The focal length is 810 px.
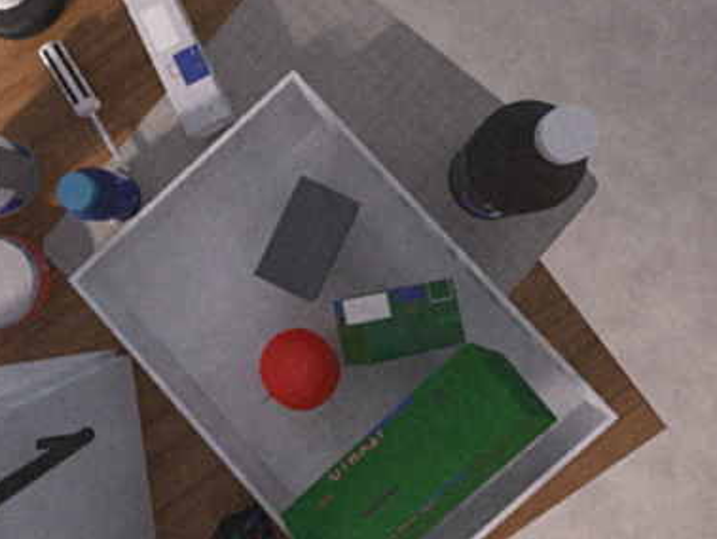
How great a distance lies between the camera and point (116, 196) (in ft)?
2.20

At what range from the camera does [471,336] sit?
73.8cm

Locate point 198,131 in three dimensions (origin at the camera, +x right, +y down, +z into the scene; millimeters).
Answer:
(-145, -124, 710)

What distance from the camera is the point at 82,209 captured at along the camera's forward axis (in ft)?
2.11

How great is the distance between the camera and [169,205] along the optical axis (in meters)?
0.71

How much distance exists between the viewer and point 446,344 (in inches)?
26.57

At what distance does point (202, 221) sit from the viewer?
2.426 feet

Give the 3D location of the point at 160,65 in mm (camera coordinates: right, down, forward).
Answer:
(-178, -183, 700)

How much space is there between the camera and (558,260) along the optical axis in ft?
5.17

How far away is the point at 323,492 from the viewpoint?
62.8 centimetres

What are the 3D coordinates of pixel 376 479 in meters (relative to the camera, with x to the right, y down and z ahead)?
(0.011, 0.151, 0.609)

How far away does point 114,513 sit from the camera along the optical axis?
0.66m
